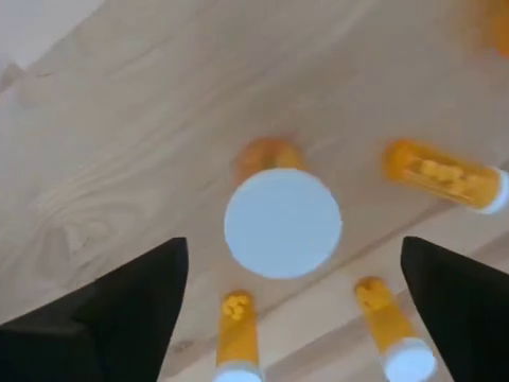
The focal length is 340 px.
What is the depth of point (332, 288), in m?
0.23
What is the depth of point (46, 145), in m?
0.17
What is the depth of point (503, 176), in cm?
18.0
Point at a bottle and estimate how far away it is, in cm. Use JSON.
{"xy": [471, 184], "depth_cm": 18.2}
